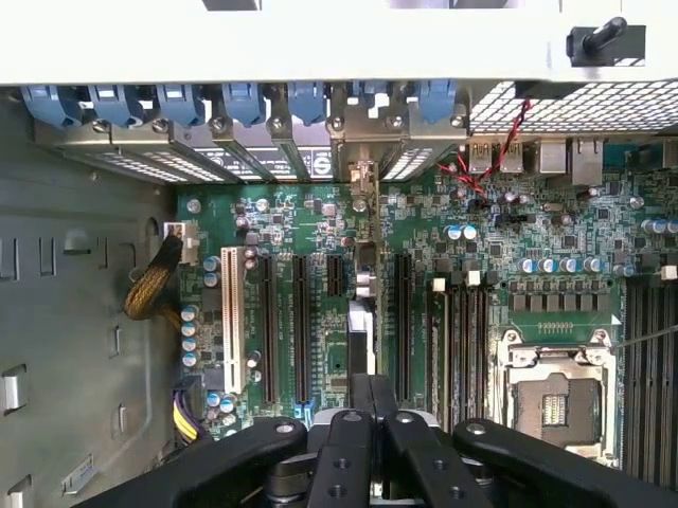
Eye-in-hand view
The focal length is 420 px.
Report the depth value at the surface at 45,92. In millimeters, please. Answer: Approx. 124 mm
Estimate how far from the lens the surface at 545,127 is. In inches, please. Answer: Approx. 8.0 in
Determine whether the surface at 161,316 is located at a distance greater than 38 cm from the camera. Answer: No
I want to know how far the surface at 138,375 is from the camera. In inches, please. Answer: Approx. 8.5 in
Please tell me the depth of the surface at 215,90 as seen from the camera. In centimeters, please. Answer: Approx. 13.4 cm
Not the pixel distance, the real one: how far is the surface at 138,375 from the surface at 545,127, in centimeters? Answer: Approx. 24.2 cm
